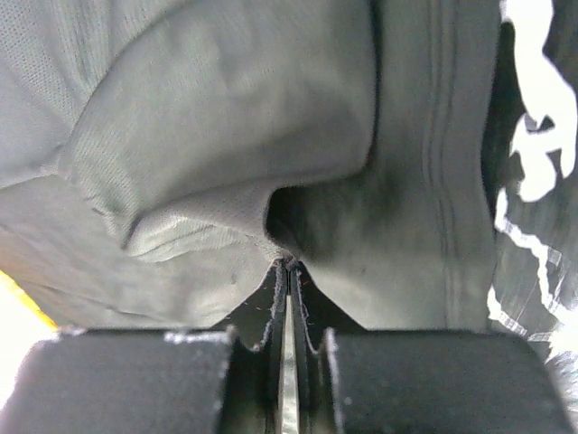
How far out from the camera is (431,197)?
11.3cm

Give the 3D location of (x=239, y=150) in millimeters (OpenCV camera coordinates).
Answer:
(-21, -28, 139)

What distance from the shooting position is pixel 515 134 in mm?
91

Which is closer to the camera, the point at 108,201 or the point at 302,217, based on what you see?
the point at 302,217

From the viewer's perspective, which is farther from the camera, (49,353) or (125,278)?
(125,278)

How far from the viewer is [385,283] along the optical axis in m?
0.15

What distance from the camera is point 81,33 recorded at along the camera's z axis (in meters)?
0.13

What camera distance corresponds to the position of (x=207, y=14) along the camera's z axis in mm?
105

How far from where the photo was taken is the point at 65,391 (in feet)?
0.10

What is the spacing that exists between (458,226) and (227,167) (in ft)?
0.30

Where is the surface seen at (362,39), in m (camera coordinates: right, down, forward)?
(0.018, -0.047, 0.091)

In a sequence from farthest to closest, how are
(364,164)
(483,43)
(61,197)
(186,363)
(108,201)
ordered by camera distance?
1. (61,197)
2. (108,201)
3. (364,164)
4. (483,43)
5. (186,363)

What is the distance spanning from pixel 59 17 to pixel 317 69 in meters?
0.10

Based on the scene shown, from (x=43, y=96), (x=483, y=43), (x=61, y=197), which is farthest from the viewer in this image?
(x=61, y=197)

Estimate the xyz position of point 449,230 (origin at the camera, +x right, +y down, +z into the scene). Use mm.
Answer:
(53, 3, 118)

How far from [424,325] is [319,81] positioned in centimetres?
11.4

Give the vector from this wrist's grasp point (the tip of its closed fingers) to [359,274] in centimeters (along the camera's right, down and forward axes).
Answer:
(3.1, 0.4, 0.4)

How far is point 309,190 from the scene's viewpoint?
137 millimetres

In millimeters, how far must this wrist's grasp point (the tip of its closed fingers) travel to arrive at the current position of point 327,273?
22

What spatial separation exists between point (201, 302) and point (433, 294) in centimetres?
16.5

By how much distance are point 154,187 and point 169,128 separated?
0.04 meters

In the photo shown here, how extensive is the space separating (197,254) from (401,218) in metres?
0.13

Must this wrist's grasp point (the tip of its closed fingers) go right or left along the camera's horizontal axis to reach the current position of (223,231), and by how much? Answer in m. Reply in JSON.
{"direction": "left", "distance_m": 0.033}

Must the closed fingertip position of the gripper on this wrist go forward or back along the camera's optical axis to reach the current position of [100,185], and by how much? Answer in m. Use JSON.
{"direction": "forward", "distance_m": 0.034}

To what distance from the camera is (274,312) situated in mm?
91

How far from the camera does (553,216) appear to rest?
0.328 feet

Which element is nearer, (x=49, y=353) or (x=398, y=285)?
(x=49, y=353)
